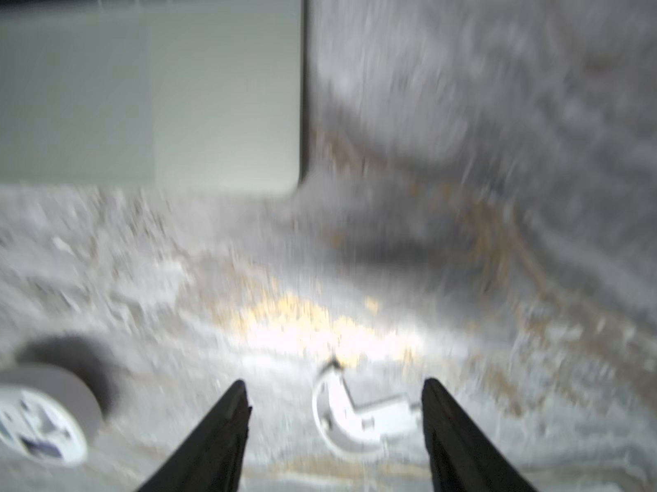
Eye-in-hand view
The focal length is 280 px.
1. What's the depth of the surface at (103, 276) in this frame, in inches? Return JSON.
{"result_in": 7.5}
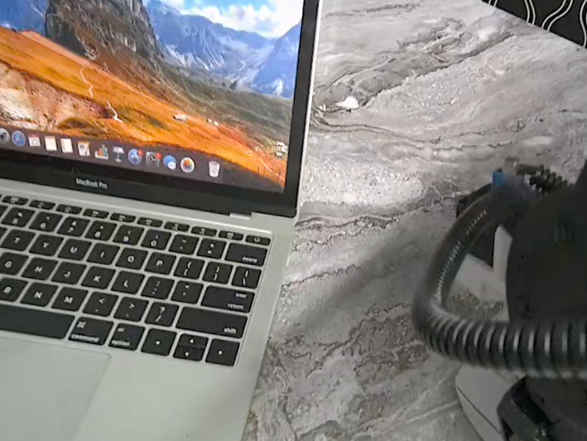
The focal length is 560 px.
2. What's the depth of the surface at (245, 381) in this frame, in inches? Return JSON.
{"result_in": 12.4}
